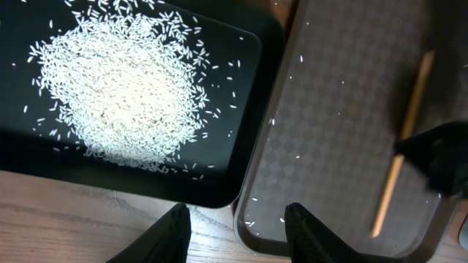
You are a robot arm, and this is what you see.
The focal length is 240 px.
From the current fingertip position, the black tray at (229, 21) is reached by moving 0.5 cm to the left, 6.7 cm up and 18.5 cm forward.
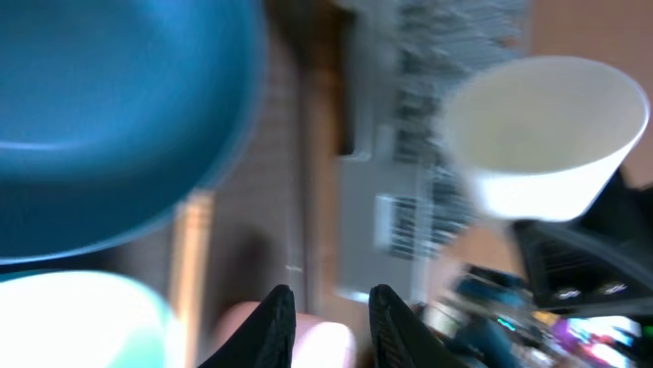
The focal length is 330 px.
From the current fingertip position, the white cup at (543, 122) is reached by moving 9.6 cm to the right, 3.3 cm up and 7.2 cm forward.
